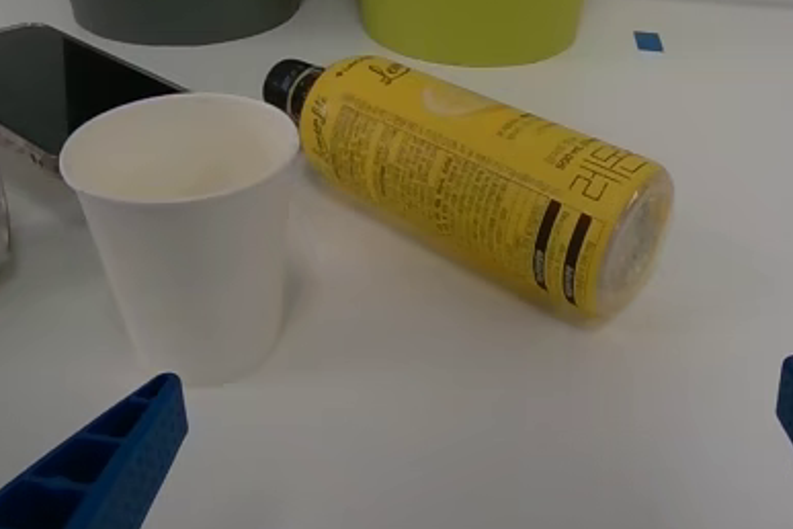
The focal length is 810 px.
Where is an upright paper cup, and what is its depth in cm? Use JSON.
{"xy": [185, 226], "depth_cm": 23.4}
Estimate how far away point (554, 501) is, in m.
0.248
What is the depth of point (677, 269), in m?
0.356
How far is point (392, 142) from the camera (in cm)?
33.7
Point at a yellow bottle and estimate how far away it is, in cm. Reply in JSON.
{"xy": [476, 185], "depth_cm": 31.2}
